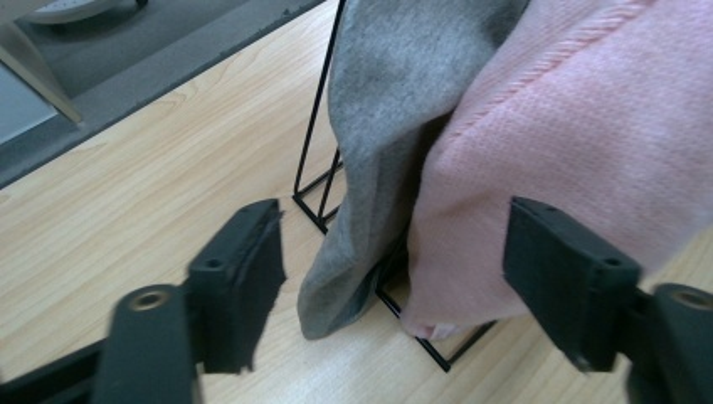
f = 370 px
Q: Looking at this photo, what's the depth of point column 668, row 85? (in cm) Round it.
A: 8 cm.
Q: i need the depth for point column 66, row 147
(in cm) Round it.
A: 113 cm.
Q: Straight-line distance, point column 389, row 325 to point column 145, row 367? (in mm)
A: 193 mm.
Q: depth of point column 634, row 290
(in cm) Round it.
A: 7 cm.
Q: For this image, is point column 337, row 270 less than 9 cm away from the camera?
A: No.
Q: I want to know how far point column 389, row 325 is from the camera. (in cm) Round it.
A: 23 cm.
